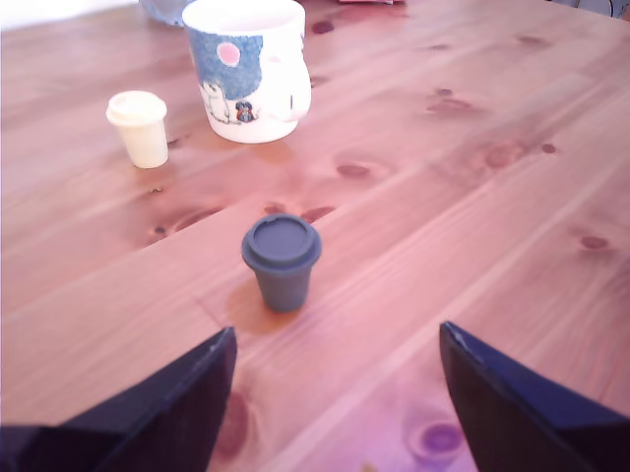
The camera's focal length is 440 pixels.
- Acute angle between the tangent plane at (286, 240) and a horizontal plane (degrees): 4°
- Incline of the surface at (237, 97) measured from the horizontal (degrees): 86°
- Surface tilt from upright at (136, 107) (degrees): 84°
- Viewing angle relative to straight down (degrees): 47°
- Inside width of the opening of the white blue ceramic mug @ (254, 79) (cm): 7.4 cm
